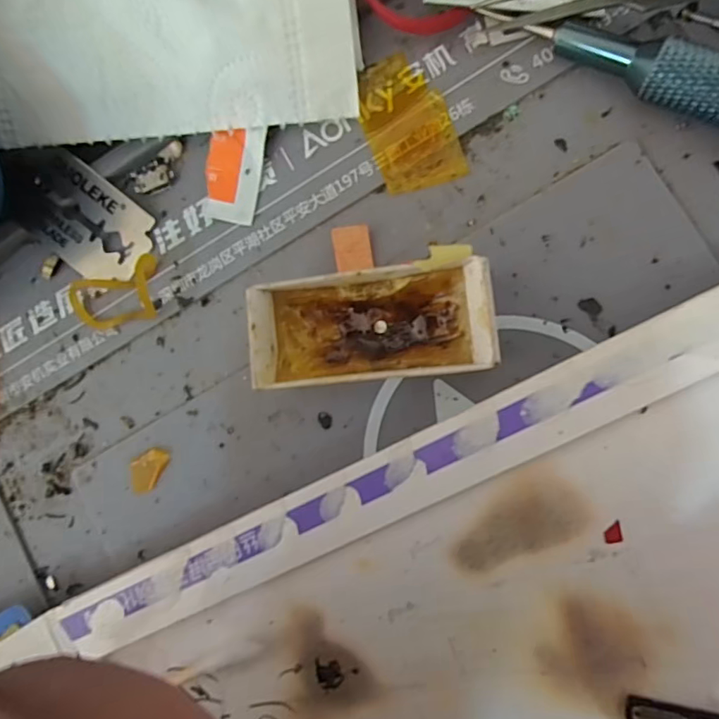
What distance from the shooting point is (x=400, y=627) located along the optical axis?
0.346 ft

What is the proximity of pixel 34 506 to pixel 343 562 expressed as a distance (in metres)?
0.083

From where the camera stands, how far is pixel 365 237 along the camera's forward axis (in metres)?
0.113

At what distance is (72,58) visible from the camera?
0.361ft

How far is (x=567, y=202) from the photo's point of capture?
10.6 centimetres

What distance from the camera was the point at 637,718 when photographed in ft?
0.314

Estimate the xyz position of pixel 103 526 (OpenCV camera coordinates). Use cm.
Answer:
(-6.1, 4.0, 12.8)

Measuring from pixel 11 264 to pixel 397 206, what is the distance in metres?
0.099

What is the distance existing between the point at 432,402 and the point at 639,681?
64 millimetres

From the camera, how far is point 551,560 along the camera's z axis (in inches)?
3.89

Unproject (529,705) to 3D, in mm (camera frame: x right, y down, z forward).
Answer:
(33, 67, 102)

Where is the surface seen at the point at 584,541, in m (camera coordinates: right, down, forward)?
(0.043, 0.034, 0.097)

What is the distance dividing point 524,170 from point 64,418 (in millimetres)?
125

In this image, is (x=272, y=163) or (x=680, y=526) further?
(x=272, y=163)

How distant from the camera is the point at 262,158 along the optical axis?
0.117 metres

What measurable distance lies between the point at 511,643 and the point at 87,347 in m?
0.116

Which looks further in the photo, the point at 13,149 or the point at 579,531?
the point at 13,149

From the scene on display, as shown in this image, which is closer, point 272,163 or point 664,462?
point 664,462

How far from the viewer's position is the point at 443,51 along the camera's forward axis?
11.0cm

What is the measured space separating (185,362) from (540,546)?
8.8 centimetres

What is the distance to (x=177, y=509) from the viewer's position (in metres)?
0.124
